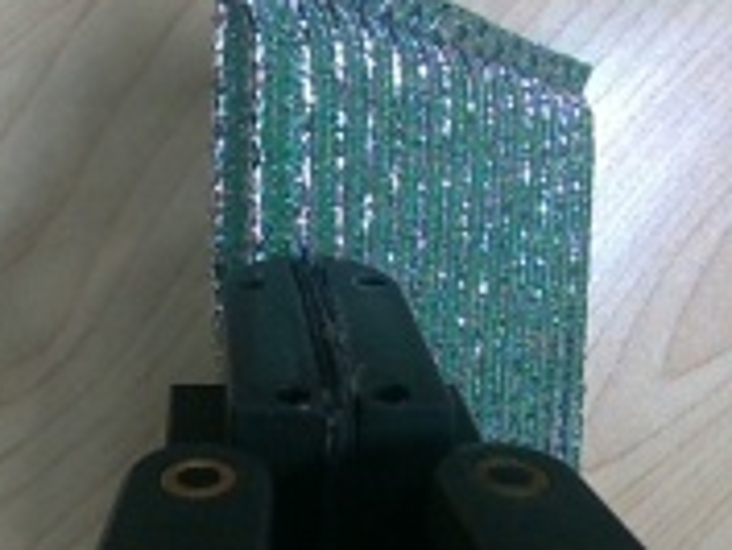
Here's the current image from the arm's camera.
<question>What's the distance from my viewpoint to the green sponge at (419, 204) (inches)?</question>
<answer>5.7</answer>
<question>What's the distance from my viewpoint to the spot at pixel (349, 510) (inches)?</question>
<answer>3.2</answer>
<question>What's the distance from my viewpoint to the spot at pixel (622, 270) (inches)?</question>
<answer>7.5</answer>
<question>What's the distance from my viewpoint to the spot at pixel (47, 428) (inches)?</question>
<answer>5.9</answer>
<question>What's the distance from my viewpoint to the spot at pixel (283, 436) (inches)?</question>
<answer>3.1</answer>
